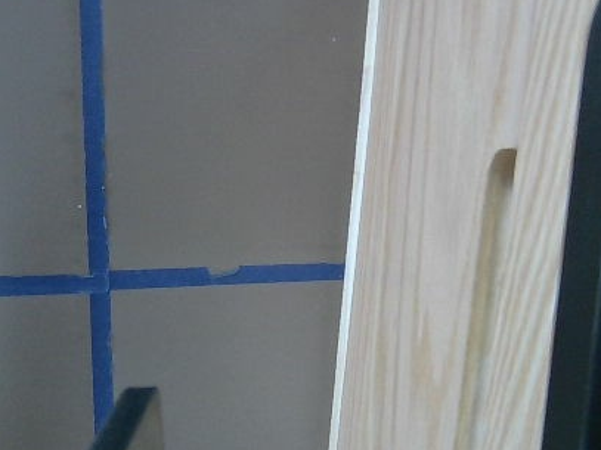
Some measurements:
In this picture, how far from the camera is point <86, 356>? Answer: 35.0 centimeters.
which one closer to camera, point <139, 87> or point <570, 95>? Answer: Point <570, 95>.
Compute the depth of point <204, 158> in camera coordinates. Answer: 35.1 centimeters.
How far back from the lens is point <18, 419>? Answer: 34.7 centimeters.
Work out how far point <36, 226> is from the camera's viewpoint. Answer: 33.7 centimeters.
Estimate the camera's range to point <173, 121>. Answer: 34.5 centimeters.
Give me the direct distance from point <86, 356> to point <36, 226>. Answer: 7.0 centimeters.
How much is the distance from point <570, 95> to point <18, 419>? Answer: 29.8 centimeters.
